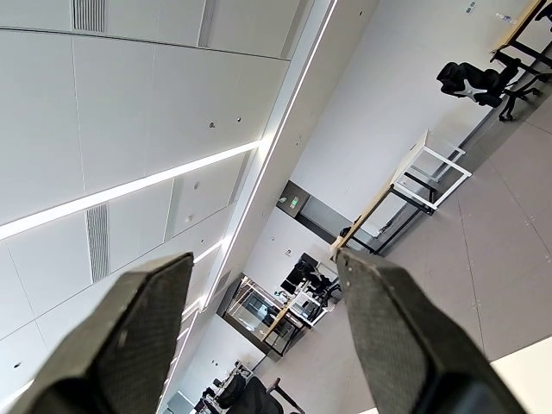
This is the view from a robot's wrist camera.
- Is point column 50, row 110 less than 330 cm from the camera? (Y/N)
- Y.
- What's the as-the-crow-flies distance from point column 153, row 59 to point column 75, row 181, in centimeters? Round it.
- 93 cm.
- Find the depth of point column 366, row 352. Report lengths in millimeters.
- 79 mm.
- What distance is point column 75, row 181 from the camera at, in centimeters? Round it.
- 169 cm.
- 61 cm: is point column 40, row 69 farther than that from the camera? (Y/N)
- Y.
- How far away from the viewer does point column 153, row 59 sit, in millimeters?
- 1672 mm.
